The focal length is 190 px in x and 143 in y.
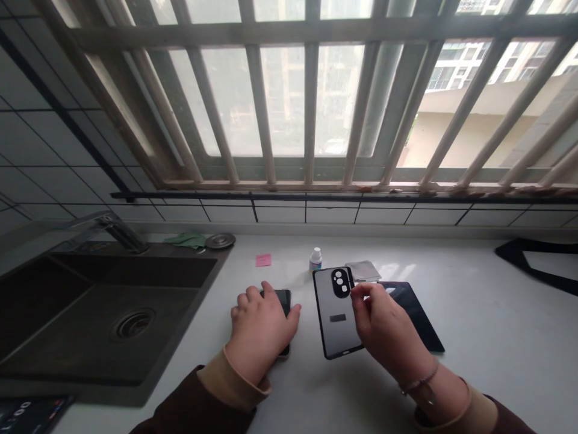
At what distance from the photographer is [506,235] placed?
0.529 metres

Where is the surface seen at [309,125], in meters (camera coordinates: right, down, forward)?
(0.044, -0.258, 0.409)

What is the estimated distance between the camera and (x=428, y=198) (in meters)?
0.494

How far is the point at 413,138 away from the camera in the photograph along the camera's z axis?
2.413 metres

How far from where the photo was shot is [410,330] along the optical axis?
0.259 m

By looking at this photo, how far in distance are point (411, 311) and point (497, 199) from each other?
17.60 inches

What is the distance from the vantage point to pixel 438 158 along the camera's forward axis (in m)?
0.439

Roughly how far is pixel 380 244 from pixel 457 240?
231mm

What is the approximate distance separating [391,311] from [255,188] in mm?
454

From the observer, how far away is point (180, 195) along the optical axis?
1.838 feet

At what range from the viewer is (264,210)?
0.594m

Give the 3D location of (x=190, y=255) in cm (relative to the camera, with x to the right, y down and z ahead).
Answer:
(-28.4, 14.9, 57.7)

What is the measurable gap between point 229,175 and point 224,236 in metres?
0.247

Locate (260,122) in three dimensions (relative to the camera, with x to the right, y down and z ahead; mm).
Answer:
(-59, -269, 417)

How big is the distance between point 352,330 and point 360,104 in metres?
0.540

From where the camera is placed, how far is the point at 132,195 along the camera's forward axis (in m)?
0.569

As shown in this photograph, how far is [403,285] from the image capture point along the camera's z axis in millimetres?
427
